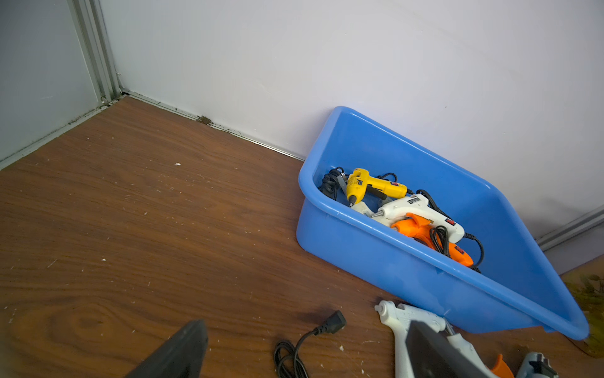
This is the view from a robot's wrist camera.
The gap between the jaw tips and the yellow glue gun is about 328 mm.
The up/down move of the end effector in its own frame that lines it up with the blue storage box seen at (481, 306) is 149 mm down.
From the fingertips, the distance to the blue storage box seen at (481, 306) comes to 306 mm.
